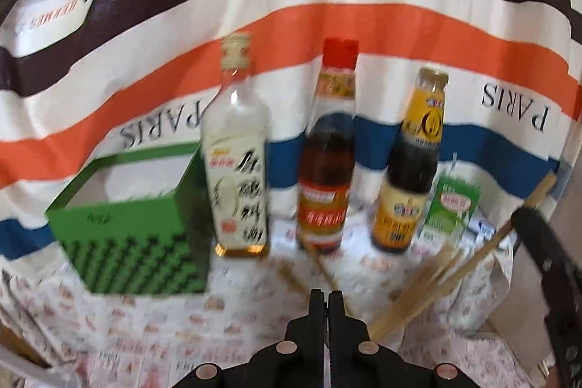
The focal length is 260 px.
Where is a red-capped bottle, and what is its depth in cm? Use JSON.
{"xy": [327, 160], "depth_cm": 25.8}
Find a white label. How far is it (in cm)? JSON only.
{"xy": [234, 163], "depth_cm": 22.9}
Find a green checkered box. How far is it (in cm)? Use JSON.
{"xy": [133, 221], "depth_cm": 18.0}
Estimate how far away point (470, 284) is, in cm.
39.9
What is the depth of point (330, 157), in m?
0.256
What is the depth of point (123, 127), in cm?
23.1
